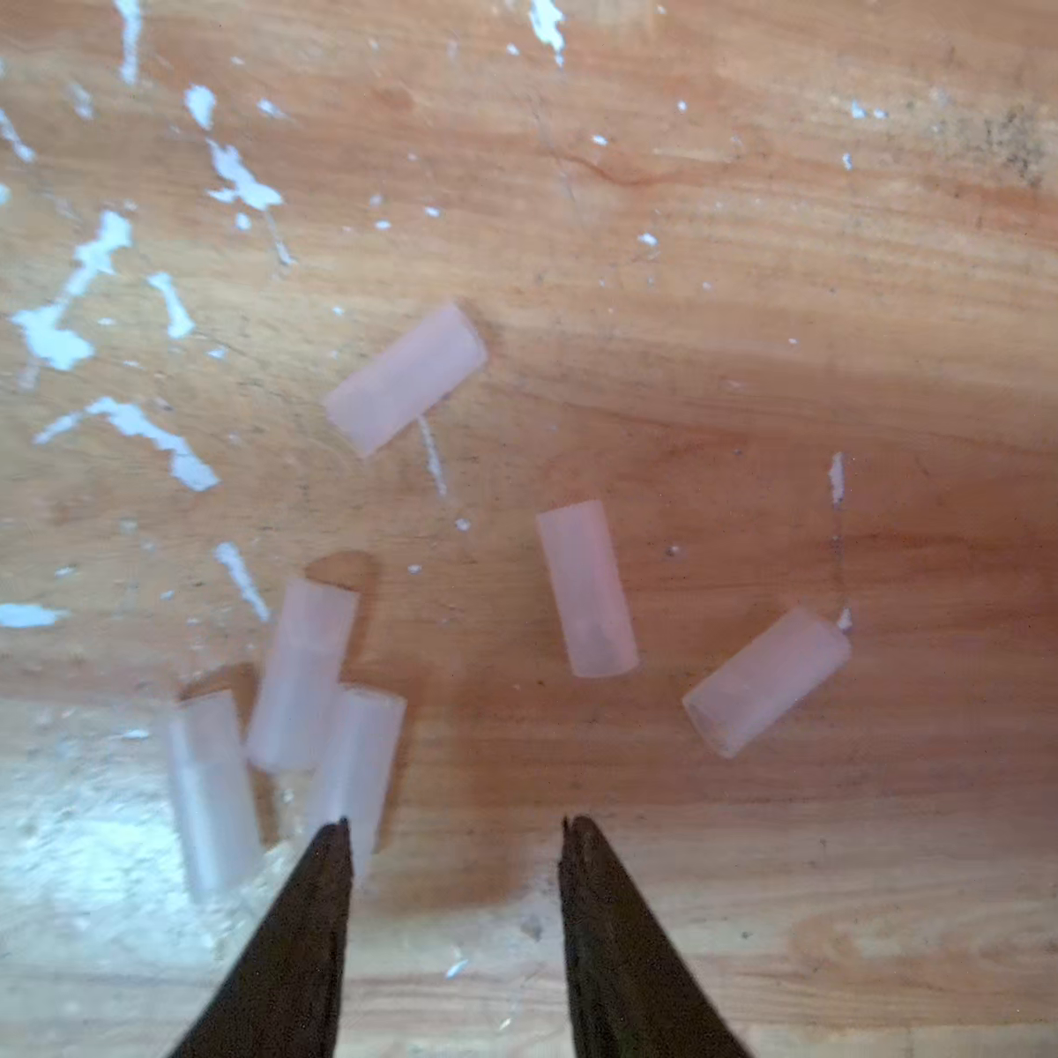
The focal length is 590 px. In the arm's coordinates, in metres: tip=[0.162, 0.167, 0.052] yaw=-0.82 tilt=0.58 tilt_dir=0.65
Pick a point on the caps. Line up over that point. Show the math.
Caps: pixel (586, 589)
Going straight down, the gripper lands at: (440, 770)
Error right in the image ≈ 0.032 m
Error up in the image ≈ 0.039 m
Image right, in the arm's axes = (cos(yaw), sin(yaw)) = (cos(-0.82), sin(-0.82)) = (0.682, -0.731)
Image up, in the arm's axes = (-sin(yaw), cos(yaw)) = (0.731, 0.682)
Move = error right × image right + error up × image up = 0.032 × (0.682, -0.731) + 0.039 × (0.731, 0.682) = (0.050, 0.003) m
New position = tip + move = (0.162, 0.167) + (0.050, 0.003) = (0.212, 0.170) m
Distance to move = √(0.050² + 0.003²) = 0.050 m
Lined up to begin with (within 0.02 m)? 0.050 ≥ 0.02, so no
